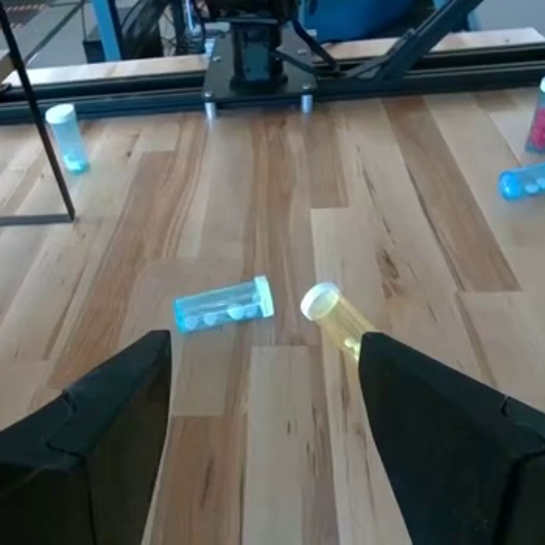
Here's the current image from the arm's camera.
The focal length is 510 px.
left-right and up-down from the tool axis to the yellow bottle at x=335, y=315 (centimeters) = right: 5.4; down: 7.7
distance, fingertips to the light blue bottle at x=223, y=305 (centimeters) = 21.9
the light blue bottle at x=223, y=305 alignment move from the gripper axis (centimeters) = left: 1.4; down: 7.9
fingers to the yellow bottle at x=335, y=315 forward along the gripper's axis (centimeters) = 18.5
